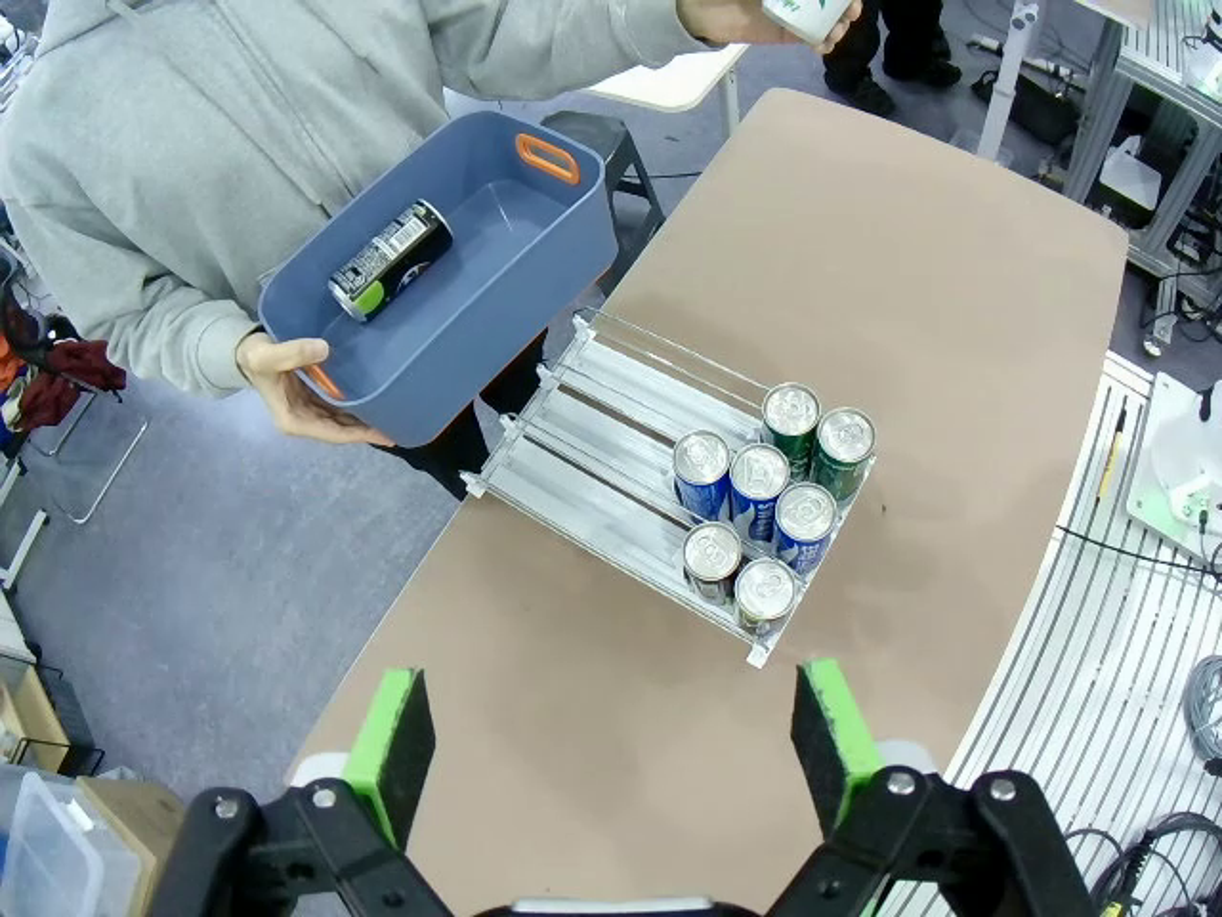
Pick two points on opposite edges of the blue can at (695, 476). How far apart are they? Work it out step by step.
Physical span ≈ 4.6 cm
Endpoints: (674, 476), (728, 476)
Span in pixels = 728 - 674 = 54 px
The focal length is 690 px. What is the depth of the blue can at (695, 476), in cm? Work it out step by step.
Depth = focal length · physical span / span in pixels = 690 · 4.6 / 54 = 58.8 cm
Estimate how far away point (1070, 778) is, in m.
0.641
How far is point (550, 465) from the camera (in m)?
0.762
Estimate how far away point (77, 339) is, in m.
1.904
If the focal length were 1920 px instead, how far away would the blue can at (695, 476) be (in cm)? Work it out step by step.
Depth = focal length · physical span / span in pixels = 1920 · 4.6 / 54 = 163.6 cm
